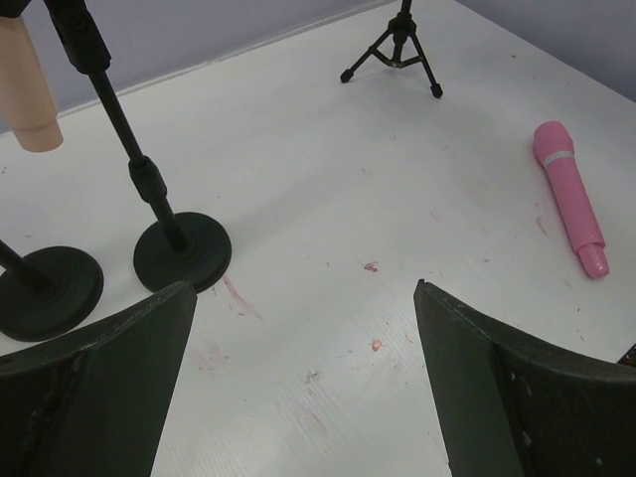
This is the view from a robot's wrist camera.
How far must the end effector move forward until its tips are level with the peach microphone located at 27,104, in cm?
12.4 centimetres
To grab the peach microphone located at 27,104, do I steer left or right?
left
